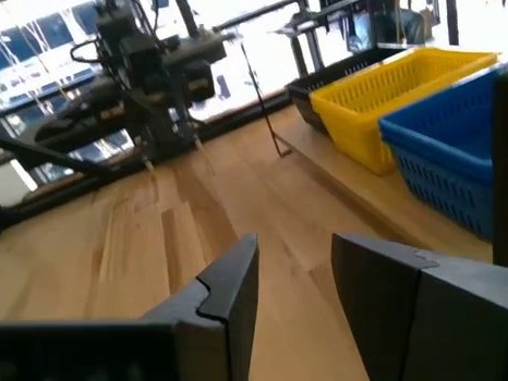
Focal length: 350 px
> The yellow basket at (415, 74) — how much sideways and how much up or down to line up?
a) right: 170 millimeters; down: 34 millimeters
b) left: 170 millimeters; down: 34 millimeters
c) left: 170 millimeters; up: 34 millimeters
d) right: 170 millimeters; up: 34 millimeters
d
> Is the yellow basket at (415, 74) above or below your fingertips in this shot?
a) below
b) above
b
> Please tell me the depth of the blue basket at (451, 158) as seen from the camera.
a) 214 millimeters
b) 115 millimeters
a
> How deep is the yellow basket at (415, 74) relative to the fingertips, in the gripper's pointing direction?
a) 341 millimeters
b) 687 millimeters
a
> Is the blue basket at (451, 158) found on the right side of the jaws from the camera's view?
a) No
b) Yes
b
